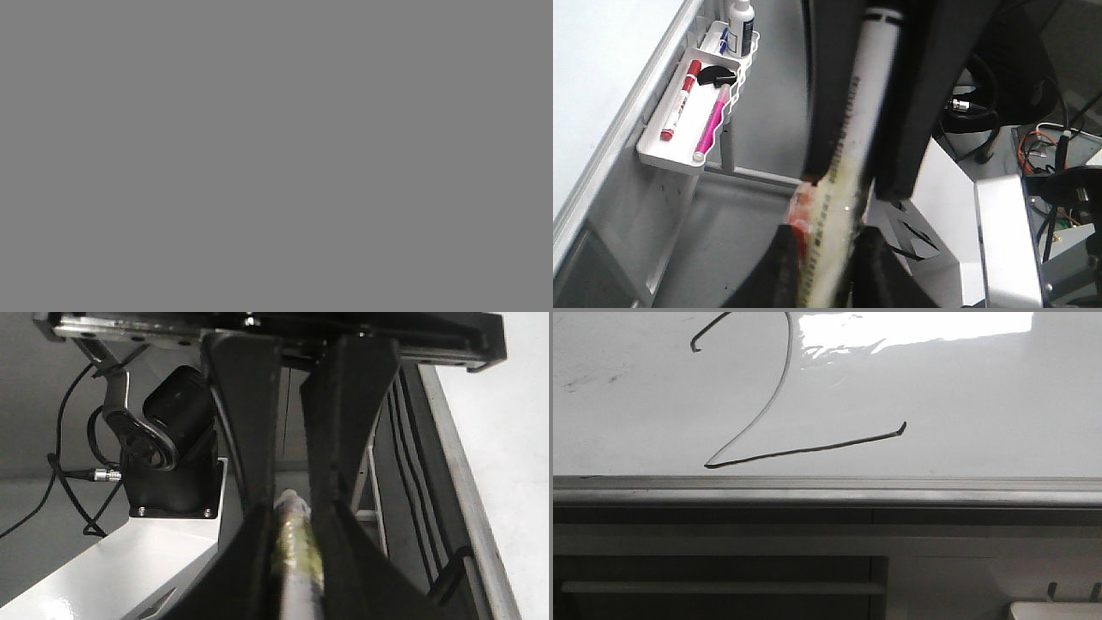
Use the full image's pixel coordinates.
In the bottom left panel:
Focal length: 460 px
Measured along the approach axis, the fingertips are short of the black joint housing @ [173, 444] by 0.263 m.
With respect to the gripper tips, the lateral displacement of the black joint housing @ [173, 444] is 0.109 m left.
